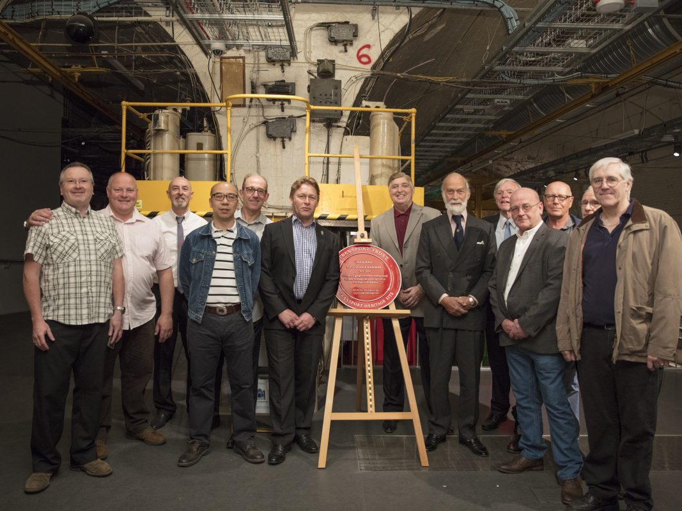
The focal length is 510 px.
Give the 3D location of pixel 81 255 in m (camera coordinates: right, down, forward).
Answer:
(-1.66, 0.00, 3.33)

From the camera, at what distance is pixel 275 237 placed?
3930mm

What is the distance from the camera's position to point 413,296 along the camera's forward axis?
4228mm

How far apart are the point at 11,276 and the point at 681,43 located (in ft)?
44.0

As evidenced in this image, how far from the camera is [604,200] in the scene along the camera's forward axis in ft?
9.52

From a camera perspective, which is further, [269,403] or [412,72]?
[412,72]

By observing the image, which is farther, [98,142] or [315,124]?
[98,142]

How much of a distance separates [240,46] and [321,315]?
182 inches

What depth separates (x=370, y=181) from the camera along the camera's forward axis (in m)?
6.58

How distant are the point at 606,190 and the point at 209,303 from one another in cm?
270

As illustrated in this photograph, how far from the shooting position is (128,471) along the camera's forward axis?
3570 mm

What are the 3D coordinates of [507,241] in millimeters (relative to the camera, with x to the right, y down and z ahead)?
(1203, -104, 3677)

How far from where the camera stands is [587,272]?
2993 mm

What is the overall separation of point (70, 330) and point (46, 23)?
7.86m

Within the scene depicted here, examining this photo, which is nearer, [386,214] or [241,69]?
[386,214]

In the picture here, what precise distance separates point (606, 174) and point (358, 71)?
4.92 meters

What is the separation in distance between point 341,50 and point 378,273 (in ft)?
14.2

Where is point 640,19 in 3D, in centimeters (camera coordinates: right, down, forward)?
(355, -280, 601)

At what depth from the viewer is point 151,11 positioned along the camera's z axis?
25.9ft

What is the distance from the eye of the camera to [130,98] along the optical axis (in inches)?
503

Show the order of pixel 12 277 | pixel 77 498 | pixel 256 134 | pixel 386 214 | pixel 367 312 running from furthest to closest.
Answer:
pixel 12 277 > pixel 256 134 > pixel 386 214 > pixel 367 312 > pixel 77 498

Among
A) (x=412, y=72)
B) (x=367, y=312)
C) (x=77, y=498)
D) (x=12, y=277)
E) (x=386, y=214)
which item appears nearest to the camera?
(x=77, y=498)

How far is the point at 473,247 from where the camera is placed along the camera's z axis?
3.91 meters
